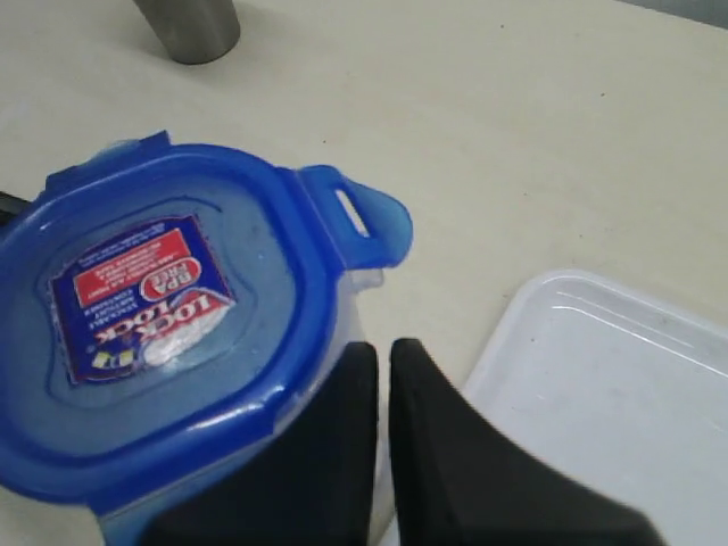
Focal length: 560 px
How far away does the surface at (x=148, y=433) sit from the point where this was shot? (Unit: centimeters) about 11.2cm
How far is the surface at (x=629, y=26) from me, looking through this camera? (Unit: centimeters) about 41.0cm
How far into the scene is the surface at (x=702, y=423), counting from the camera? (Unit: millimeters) about 260mm
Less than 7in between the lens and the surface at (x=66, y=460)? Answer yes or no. yes
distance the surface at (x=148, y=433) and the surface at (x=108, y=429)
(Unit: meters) about 0.009m
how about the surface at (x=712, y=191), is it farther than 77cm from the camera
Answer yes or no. no
